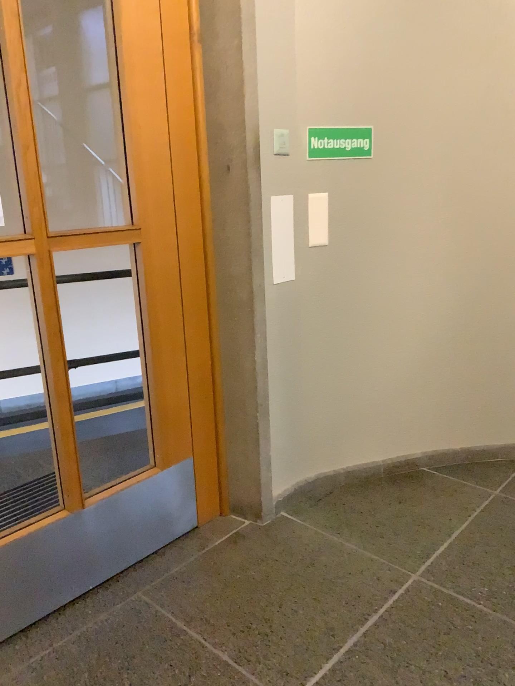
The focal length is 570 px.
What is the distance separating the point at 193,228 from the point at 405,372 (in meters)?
1.20

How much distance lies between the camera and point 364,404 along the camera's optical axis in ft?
8.50

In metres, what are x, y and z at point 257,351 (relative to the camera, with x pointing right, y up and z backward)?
(0.00, -0.06, -2.17)

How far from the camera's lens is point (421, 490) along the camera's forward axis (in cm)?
253

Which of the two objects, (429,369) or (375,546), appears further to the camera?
(429,369)

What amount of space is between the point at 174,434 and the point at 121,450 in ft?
2.99

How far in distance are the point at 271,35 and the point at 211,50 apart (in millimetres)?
261

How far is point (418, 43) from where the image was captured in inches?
90.4

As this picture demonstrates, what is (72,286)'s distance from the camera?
2902 millimetres

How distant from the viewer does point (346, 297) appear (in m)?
2.43

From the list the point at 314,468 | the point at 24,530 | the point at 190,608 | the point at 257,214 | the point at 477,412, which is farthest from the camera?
the point at 477,412

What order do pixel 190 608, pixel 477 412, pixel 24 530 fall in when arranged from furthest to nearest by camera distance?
1. pixel 477 412
2. pixel 190 608
3. pixel 24 530

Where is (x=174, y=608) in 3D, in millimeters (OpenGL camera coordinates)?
(-271, -903, -1887)

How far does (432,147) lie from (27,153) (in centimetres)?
161

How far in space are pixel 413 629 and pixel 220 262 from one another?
137 centimetres

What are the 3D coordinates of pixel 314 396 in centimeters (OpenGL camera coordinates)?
(25, -27, -248)

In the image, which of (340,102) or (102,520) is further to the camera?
(340,102)

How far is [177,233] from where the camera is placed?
80.7 inches

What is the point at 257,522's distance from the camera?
2340 mm

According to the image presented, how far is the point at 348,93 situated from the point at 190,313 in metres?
1.06

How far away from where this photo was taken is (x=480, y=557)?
2.07 m

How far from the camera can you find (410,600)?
188 cm

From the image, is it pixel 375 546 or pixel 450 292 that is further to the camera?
pixel 450 292
